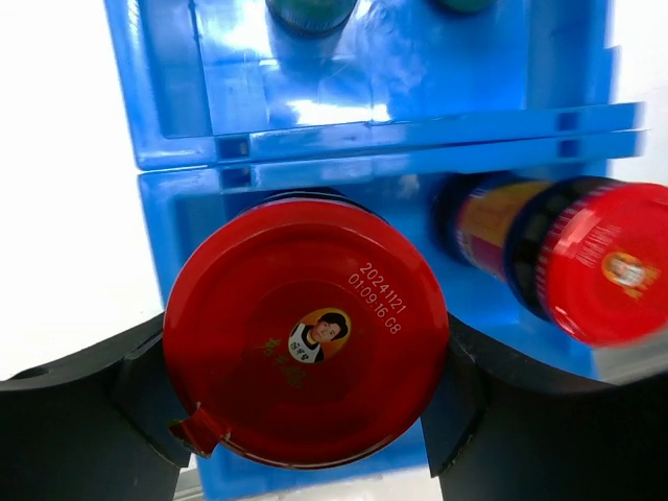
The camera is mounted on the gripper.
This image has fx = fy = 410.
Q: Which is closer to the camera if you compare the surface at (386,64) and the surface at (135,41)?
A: Measured from the camera, the closer of the surface at (386,64) and the surface at (135,41) is the surface at (135,41).
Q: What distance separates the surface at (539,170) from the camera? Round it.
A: The distance from the camera to the surface at (539,170) is 20 centimeters.
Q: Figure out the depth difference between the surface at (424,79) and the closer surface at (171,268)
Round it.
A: Depth-wise, the surface at (424,79) exceeds the surface at (171,268) by 10 centimeters.
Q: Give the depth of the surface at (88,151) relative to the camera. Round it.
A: The distance between the camera and the surface at (88,151) comes out to 25 centimeters.
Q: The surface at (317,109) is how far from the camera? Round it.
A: The distance between the lens and the surface at (317,109) is 26 centimeters.
